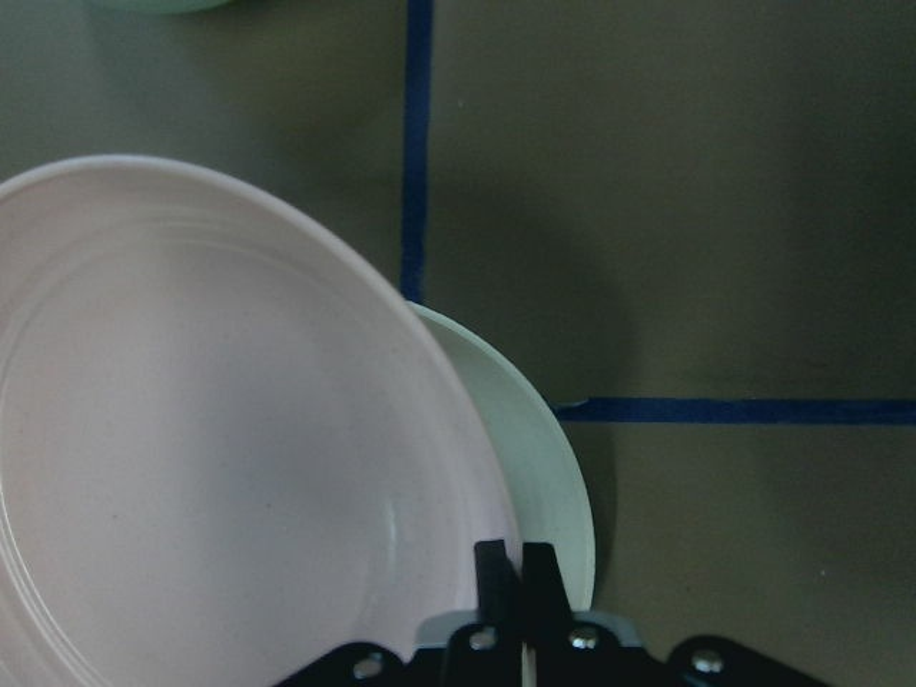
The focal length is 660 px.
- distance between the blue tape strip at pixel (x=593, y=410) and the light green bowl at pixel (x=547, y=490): 39mm
